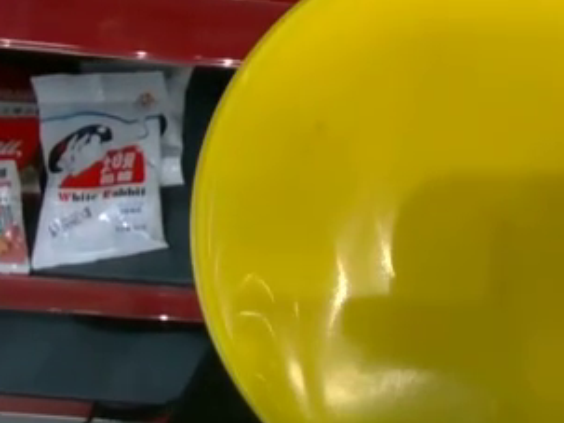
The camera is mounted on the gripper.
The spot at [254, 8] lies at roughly 29.4 cm from the camera.
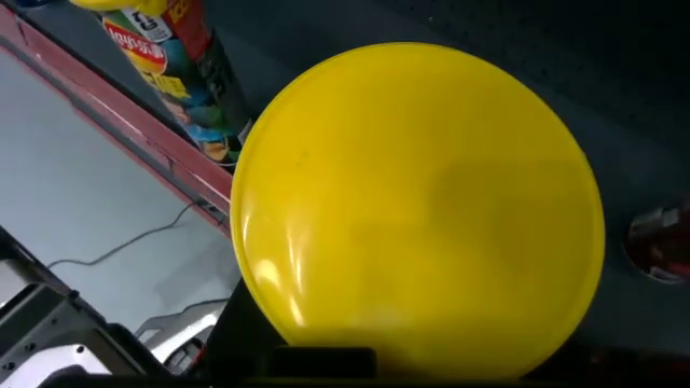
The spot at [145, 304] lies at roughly 127.6 cm from the camera.
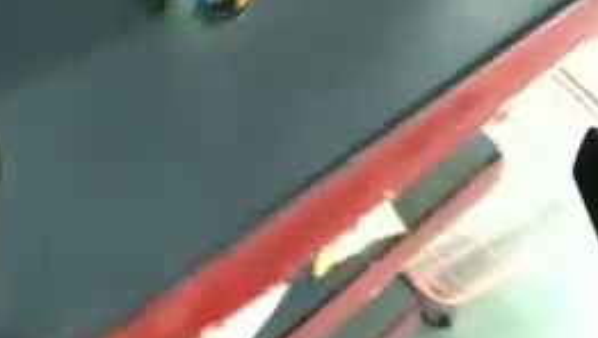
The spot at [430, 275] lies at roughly 138.4 cm from the camera.
